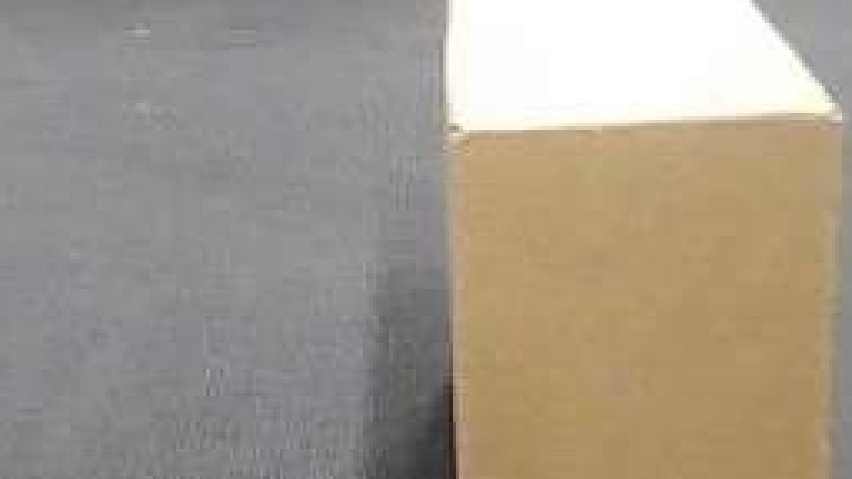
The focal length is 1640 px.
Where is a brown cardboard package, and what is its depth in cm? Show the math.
Position in the image: (647, 148)
Edges: (457, 407), (826, 399)
Span in the image = √((826 - 457)² + (407 - 399)²) = 369 px
Actual span ≈ 5.3 cm
Depth = focal length × actual span / span in the image = 1640 × 5.3 / 369 = 23.6 cm
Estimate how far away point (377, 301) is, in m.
0.527
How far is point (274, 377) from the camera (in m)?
0.479
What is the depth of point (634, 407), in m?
0.242
